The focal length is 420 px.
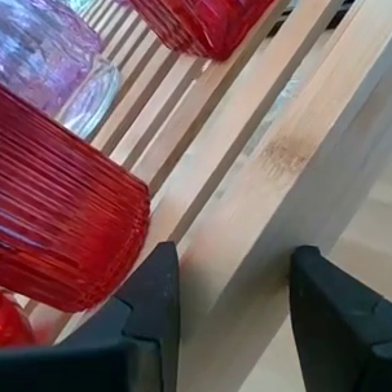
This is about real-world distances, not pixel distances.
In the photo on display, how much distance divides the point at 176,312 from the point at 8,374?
0.136 feet

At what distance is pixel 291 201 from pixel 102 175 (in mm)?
62

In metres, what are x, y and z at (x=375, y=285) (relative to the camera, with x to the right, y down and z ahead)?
(0.109, 0.054, 0.250)

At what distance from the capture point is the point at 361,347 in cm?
5.8

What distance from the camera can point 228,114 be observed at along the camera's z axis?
0.454 feet

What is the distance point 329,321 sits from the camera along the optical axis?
2.74 inches

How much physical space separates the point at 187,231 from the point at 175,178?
0.074ft

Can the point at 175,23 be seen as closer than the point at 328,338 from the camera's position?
No

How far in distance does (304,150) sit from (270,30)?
0.073 metres

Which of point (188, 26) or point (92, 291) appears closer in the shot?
point (92, 291)

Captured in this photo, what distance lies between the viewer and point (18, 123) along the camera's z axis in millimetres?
118

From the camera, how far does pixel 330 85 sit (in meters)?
0.106

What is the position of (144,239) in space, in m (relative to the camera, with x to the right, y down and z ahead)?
(-0.017, 0.014, 0.137)

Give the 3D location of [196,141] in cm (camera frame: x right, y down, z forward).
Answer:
(0.0, -1.9, 14.6)

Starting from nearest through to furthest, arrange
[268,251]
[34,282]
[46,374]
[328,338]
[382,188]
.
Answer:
1. [46,374]
2. [328,338]
3. [268,251]
4. [34,282]
5. [382,188]

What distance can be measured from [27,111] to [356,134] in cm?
9.0

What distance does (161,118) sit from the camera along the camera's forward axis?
6.81 inches

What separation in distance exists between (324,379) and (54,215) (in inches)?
3.36

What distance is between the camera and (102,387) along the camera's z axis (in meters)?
0.041

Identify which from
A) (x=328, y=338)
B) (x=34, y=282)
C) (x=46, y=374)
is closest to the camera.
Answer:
(x=46, y=374)

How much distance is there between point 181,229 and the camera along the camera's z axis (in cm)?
12.7

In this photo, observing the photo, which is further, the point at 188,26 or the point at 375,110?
the point at 188,26

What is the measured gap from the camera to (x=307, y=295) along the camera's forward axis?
80 millimetres
